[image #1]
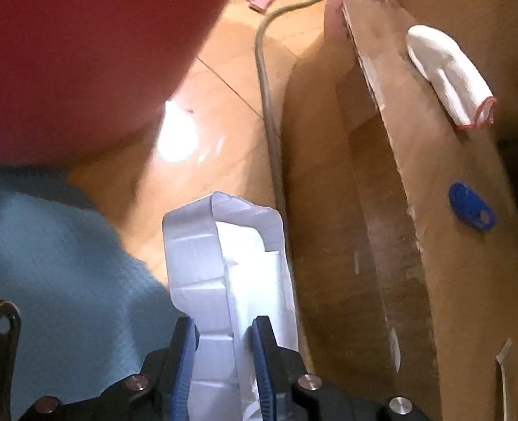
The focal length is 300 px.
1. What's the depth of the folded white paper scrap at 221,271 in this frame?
12.0 cm
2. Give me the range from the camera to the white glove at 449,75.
16.8 cm
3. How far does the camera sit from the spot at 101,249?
17.7 cm
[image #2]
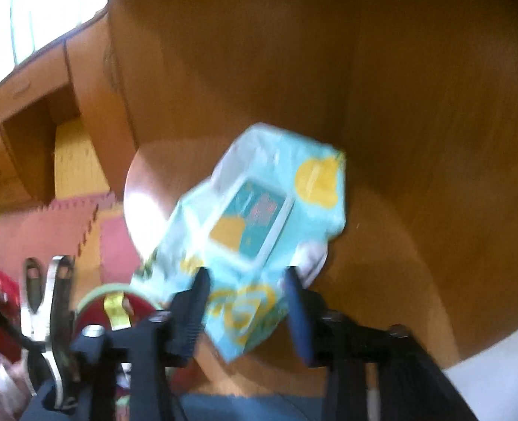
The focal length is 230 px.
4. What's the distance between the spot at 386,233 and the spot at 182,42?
37.0 cm
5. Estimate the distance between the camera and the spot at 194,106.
33.3 cm
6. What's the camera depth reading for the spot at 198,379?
46.5 cm
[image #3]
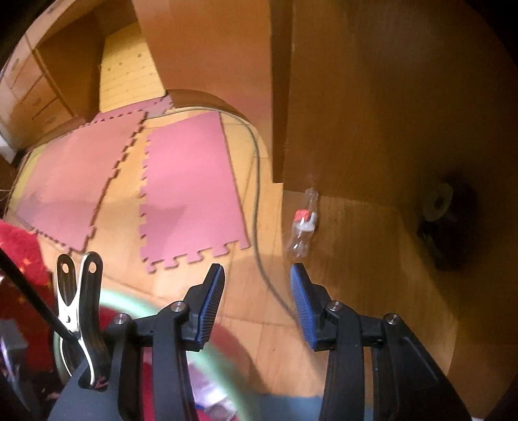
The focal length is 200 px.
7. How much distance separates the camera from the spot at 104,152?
53.9 cm
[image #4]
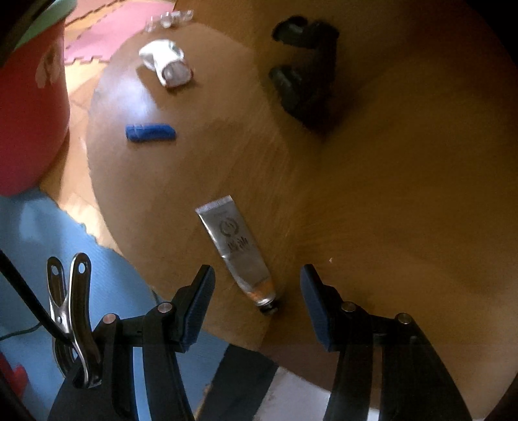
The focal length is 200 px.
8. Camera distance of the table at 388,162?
15.1 cm
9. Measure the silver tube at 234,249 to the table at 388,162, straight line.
16.5 cm
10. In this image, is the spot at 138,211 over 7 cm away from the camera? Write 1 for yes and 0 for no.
1
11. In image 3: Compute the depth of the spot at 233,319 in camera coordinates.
35.0 cm
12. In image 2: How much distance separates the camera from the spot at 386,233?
22.4 cm
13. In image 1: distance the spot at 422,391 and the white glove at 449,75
19.8 cm
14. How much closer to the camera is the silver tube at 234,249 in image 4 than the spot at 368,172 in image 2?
13.0 cm
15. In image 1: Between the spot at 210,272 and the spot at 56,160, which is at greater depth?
the spot at 56,160
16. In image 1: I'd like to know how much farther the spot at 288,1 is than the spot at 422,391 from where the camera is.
30.2 cm
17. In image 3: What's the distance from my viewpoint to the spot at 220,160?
48.8 cm
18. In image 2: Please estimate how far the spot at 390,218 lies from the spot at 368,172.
9.3 cm
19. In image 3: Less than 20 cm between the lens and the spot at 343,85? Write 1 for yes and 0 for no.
1
